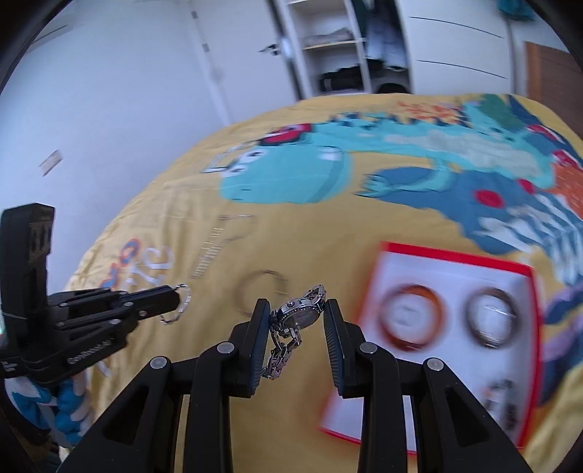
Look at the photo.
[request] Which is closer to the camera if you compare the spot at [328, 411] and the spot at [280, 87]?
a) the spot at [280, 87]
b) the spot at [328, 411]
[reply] b
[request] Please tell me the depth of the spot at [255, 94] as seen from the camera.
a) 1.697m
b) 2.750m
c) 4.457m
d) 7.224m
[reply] a
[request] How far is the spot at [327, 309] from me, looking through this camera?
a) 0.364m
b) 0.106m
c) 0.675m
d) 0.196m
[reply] b
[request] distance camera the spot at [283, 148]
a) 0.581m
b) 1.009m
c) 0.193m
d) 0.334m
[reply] a
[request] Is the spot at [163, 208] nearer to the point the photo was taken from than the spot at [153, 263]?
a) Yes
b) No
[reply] b
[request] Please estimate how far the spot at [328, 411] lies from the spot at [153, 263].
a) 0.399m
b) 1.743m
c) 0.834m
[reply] a
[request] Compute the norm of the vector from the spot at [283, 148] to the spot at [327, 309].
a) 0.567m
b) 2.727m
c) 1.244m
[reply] a
